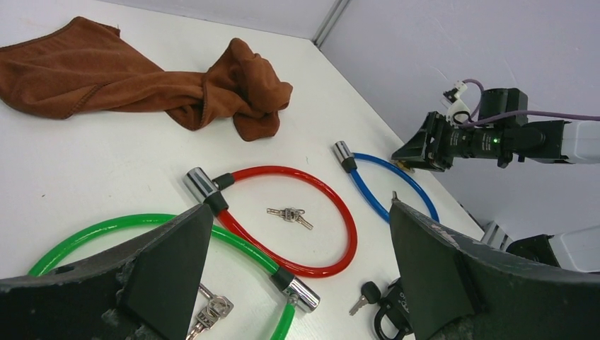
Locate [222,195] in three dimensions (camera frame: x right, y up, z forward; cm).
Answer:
(-10.3, -3.0, 38.2)

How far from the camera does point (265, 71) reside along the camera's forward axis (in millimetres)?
466

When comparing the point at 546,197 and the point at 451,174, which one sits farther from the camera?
the point at 451,174

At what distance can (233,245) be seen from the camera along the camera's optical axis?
1.091ft

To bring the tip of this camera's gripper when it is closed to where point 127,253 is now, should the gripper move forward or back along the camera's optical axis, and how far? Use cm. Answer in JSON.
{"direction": "back", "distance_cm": 6.3}

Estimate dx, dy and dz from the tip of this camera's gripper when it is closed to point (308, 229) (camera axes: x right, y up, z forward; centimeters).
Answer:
(0.7, -6.2, 27.1)

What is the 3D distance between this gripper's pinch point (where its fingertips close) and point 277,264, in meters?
0.21

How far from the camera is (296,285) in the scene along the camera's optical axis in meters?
0.33

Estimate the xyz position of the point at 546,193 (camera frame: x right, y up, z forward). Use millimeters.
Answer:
(550, -50, 688)

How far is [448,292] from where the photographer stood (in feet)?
0.29

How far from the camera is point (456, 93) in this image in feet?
2.00

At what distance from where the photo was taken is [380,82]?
0.88 metres

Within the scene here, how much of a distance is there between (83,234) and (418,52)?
0.81 m

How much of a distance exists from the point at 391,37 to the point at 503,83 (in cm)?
30.7

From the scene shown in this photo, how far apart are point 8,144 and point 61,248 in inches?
5.01

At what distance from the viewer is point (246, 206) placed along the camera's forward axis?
1.278ft

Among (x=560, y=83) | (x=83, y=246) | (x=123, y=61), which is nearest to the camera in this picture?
(x=83, y=246)

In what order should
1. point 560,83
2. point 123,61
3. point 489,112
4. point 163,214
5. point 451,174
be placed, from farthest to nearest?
point 451,174 > point 560,83 > point 489,112 > point 123,61 > point 163,214

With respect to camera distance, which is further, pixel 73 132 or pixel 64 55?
pixel 64 55

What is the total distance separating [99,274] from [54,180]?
0.29 metres

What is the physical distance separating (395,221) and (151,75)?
40.1 centimetres

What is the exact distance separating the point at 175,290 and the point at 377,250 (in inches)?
15.84

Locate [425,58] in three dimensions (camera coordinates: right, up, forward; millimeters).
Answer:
(314, 293, 792)

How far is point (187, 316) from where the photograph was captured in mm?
116

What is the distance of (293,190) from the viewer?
1.492 ft

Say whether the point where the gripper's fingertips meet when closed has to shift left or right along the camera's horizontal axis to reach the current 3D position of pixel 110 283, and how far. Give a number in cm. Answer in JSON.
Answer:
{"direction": "left", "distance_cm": 4.3}
